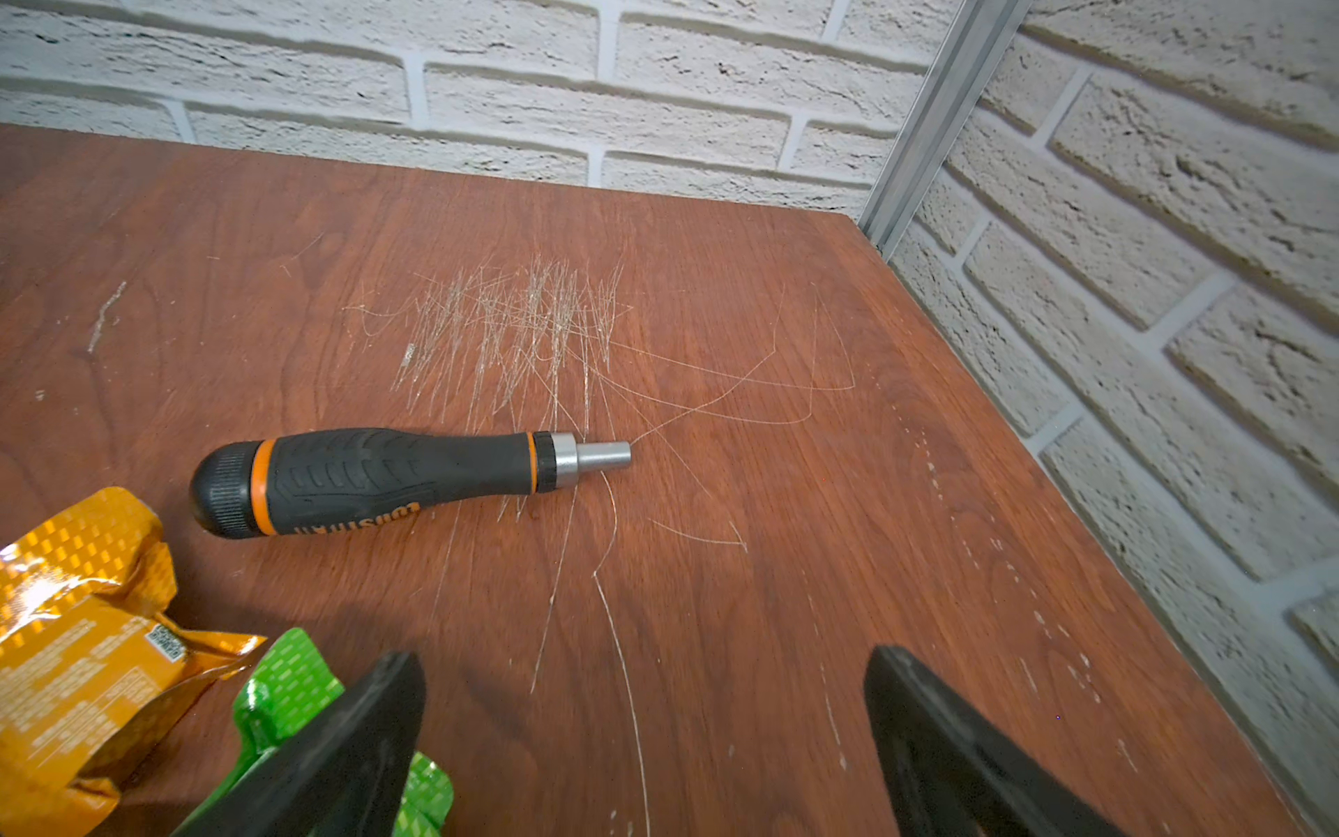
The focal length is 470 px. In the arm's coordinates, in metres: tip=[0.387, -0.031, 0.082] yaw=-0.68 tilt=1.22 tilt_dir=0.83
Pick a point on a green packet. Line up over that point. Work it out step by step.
Green packet: at (291, 688)
Where the gripper would land: (620, 752)
Error right in the image: about -0.092 m
Error up in the image: about 0.007 m
Image right, in the arm's axes = (cos(yaw), sin(yaw)) = (cos(-0.68), sin(-0.68)) = (0.778, -0.629)
Image up, in the arm's axes = (-sin(yaw), cos(yaw)) = (0.629, 0.778)
Move = error right * image right + error up * image up = -0.092 * (0.778, -0.629) + 0.007 * (0.629, 0.778) = (-0.067, 0.063) m
Target = tip + move = (0.387, -0.031) + (-0.067, 0.063) = (0.320, 0.032) m
Distance to move = sqrt((-0.067)^2 + 0.063^2) = 0.092 m
Lined up before moving (within 0.02 m)? 0.092 >= 0.02, so no
